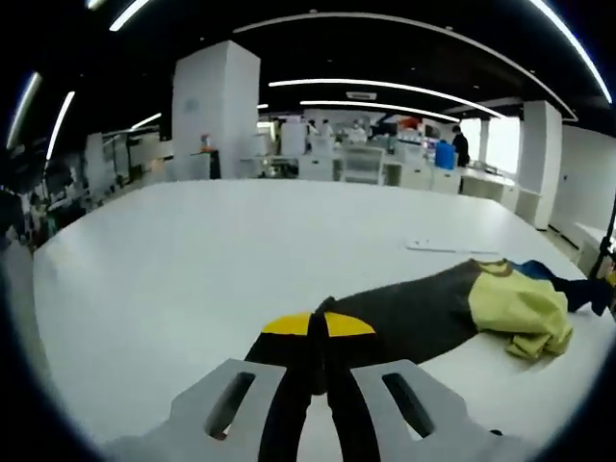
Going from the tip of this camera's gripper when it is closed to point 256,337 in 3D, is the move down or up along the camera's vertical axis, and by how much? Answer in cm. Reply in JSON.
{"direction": "down", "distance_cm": 9.0}

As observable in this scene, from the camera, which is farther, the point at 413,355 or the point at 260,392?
the point at 413,355

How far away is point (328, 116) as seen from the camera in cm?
629.4

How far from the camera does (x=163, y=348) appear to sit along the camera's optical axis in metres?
0.18

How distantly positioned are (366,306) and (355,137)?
6072 mm

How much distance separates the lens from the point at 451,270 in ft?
1.10

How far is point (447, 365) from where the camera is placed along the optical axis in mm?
166

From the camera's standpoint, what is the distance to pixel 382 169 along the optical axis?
2127 millimetres

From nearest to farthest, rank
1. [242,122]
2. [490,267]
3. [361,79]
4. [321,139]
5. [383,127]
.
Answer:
[490,267], [321,139], [242,122], [361,79], [383,127]

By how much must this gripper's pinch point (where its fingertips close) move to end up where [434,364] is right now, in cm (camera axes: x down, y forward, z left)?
(11.5, 4.8, -14.4)

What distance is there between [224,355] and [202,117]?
9.443 feet

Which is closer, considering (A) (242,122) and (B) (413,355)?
(B) (413,355)

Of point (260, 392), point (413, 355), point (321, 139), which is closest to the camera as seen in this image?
point (260, 392)

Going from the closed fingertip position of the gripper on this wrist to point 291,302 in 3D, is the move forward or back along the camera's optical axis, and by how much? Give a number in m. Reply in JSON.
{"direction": "forward", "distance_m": 0.161}

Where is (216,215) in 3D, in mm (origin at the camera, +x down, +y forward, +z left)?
(-36, 596, 320)

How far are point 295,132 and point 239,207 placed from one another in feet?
6.06

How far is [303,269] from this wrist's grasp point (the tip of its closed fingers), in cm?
23.8

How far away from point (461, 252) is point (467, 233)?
14.1cm

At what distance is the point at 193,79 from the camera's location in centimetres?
190.3

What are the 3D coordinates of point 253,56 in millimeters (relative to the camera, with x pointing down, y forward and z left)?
(-2780, 2357, 1028)

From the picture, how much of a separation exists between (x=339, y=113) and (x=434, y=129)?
327.0 cm

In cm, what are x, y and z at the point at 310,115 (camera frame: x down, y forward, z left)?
(-383.9, 631.9, 21.1)

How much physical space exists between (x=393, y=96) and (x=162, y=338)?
7357 millimetres

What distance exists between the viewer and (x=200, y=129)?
2.19 m

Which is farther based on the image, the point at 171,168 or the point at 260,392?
the point at 171,168

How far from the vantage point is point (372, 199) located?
29.08 inches

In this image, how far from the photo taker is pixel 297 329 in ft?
0.30
